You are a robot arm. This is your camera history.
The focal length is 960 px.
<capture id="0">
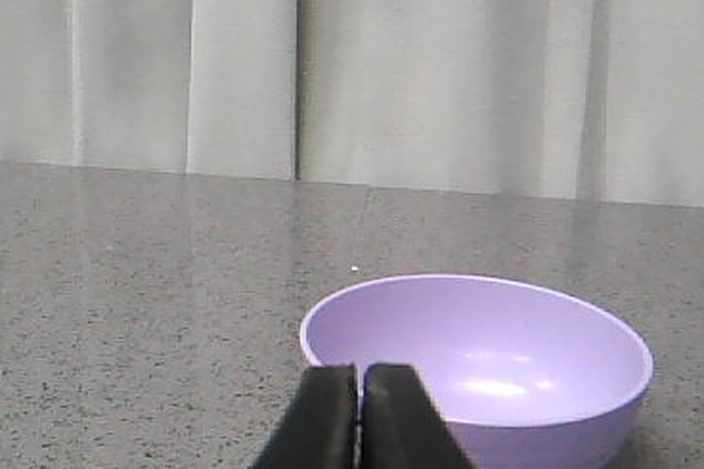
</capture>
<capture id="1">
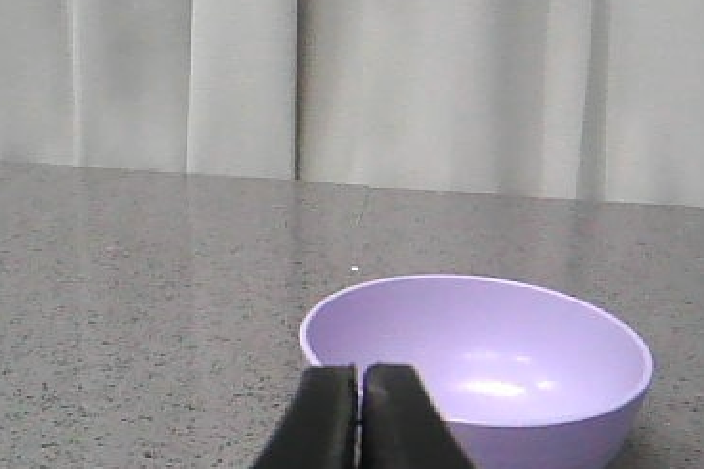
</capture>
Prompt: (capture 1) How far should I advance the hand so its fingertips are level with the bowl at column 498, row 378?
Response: 257 millimetres from the fingertips.

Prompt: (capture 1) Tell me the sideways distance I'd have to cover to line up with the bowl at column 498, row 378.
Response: My estimate is 61 millimetres right.

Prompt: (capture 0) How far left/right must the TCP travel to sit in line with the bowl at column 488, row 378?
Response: 57 millimetres right, approximately.

